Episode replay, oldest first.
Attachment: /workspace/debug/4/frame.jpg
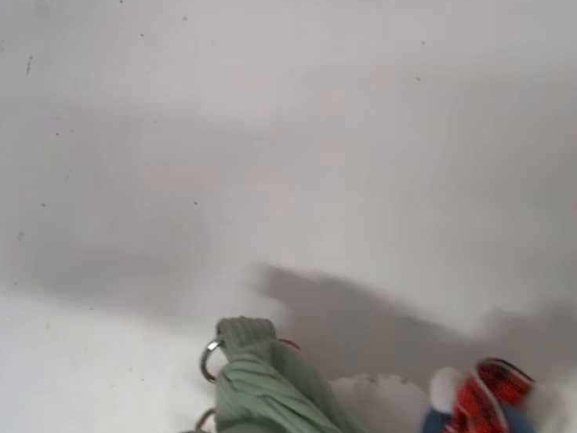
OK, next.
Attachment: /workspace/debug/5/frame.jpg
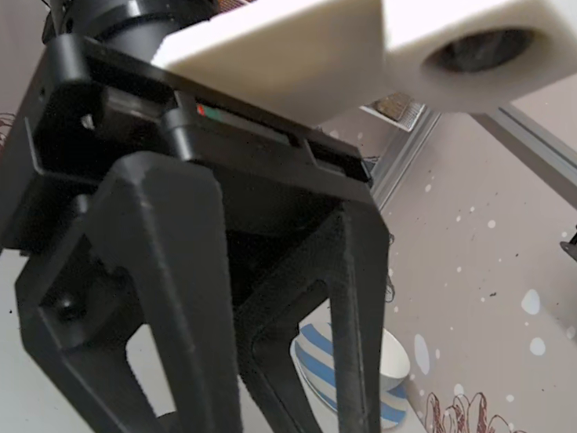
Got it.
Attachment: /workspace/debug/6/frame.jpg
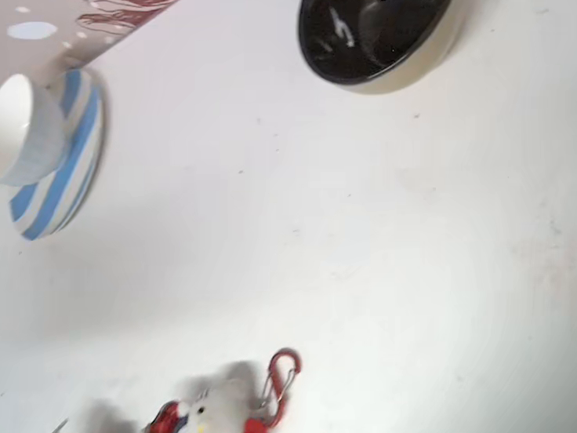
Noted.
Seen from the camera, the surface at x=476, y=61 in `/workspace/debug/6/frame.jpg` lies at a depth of 351 millimeters.
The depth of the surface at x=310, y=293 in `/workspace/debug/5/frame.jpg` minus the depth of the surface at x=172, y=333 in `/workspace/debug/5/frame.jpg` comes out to 55 millimeters.
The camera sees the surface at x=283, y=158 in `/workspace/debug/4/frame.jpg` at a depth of 262 millimeters.
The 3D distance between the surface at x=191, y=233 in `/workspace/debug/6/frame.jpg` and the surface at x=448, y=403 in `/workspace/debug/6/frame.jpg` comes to 272 millimeters.
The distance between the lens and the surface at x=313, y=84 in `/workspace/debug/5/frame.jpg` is 132 millimeters.
